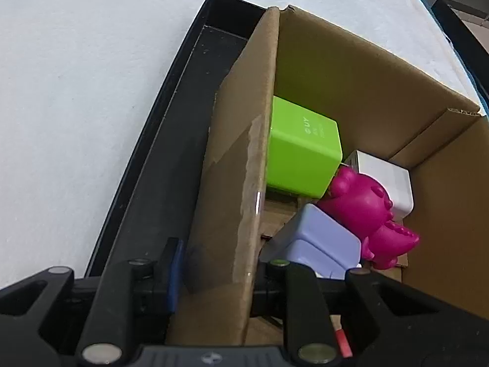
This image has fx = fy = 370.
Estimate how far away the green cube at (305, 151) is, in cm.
20.2
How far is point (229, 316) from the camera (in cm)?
9.5
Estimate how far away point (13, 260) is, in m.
0.169
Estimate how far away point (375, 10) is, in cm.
38.7
